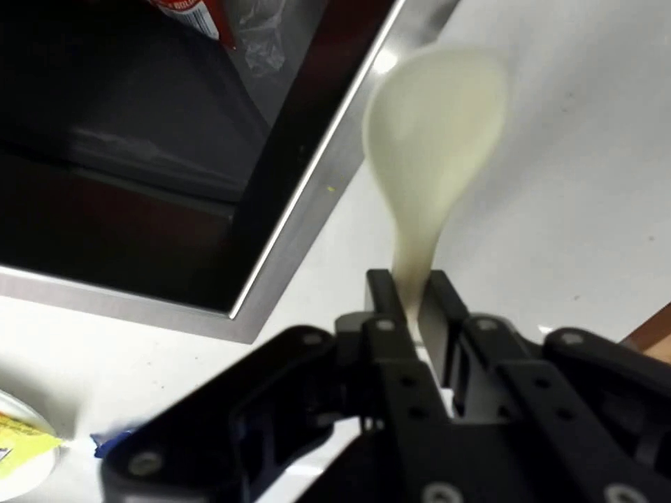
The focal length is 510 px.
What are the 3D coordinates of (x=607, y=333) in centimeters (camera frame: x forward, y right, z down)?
(29.8, 15.3, 4.7)

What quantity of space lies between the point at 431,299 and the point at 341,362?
0.045 meters

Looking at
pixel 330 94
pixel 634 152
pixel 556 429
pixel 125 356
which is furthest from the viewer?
pixel 125 356

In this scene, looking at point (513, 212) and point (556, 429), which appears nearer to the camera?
point (556, 429)

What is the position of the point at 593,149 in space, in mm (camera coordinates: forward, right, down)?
(210, 102, -41)

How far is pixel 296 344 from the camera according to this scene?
11.8 cm

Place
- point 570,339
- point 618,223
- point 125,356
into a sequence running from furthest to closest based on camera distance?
point 125,356 → point 618,223 → point 570,339

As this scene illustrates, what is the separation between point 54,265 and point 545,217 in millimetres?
217

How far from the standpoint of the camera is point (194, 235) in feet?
0.829

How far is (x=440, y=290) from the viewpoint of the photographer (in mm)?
155

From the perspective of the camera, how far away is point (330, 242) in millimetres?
225

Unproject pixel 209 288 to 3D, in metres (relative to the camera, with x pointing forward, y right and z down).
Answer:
(0.240, -0.060, 0.018)

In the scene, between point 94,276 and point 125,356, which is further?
point 125,356

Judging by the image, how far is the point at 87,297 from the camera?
22.7 centimetres

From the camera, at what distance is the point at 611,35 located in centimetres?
17.9

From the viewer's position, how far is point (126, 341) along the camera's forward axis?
0.253 m

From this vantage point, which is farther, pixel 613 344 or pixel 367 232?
pixel 367 232

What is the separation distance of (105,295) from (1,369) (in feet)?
0.278

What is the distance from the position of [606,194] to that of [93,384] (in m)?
0.271

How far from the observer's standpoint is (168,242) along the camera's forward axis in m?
0.249

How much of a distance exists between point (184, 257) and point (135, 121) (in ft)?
0.390

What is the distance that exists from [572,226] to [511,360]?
14.9cm

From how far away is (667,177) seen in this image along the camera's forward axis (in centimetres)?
22.6
